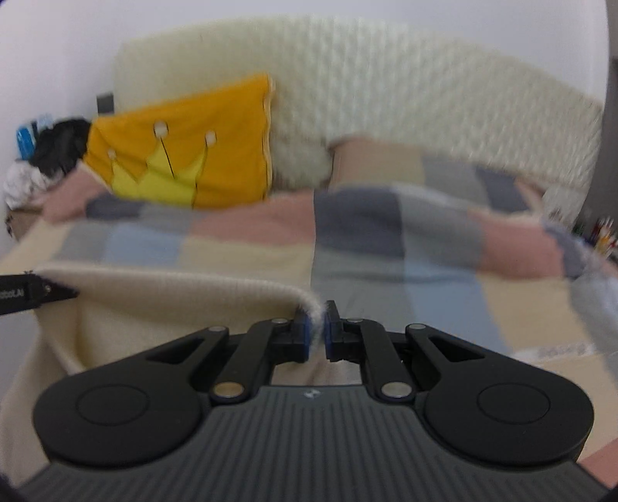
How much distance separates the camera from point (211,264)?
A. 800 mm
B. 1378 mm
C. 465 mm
C
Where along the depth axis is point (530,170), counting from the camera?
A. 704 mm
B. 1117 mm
A
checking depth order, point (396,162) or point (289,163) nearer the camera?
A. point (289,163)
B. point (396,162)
B
